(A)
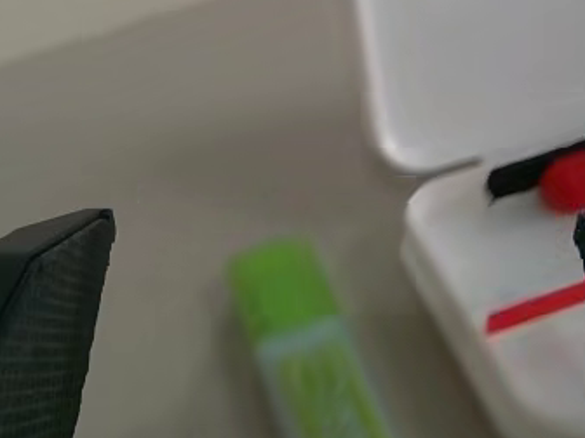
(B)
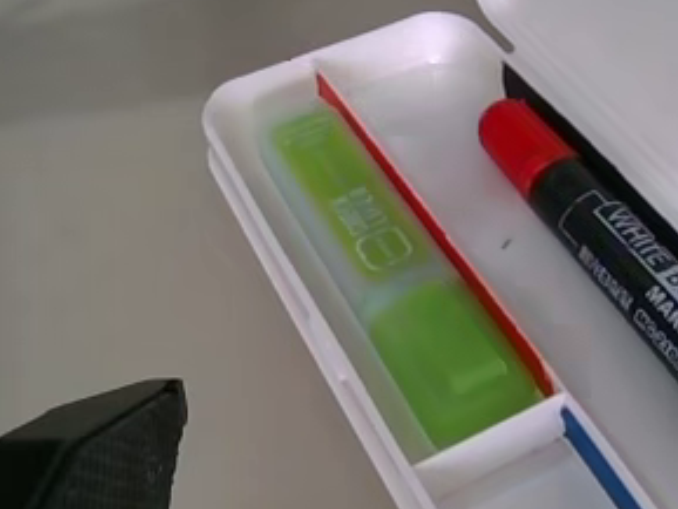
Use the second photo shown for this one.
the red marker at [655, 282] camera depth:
20.6 cm
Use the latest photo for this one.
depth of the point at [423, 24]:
28.5 cm
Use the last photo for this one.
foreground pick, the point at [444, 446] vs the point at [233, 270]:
the point at [444, 446]
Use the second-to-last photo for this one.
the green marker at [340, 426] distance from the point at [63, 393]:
8.5 cm
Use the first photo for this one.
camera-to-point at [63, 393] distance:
8.2 cm
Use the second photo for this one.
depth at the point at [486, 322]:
21.2 cm
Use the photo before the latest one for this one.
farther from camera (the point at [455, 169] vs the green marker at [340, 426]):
the point at [455, 169]
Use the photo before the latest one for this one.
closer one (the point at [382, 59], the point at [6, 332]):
the point at [6, 332]
